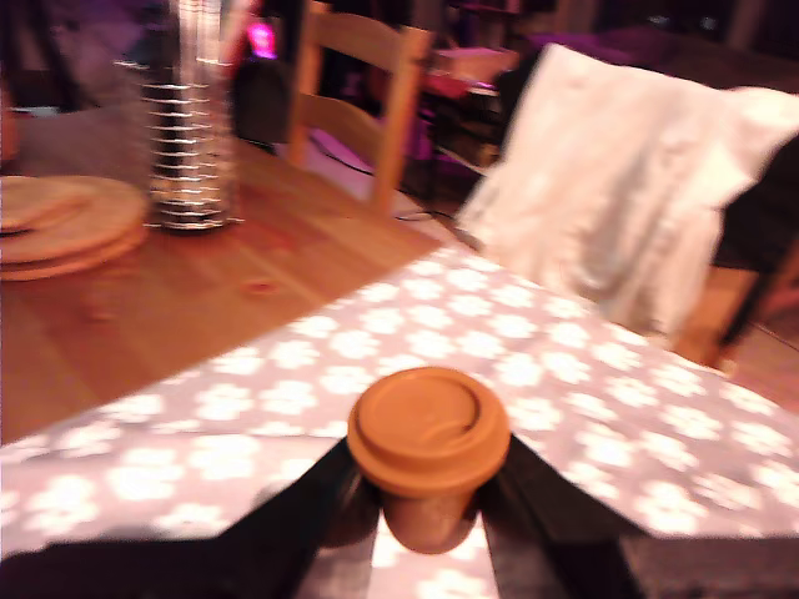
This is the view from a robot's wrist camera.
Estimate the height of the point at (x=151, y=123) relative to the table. 11.0cm
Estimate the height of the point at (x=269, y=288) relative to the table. 0.0cm
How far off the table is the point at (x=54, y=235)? 2.9cm
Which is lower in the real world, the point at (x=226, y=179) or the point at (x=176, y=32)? The point at (x=226, y=179)
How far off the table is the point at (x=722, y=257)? 3.5cm
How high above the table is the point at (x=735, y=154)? 12.5cm
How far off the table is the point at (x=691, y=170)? 10.5cm
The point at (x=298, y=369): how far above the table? 0.0cm
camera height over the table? 26.8cm
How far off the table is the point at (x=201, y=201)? 3.8cm
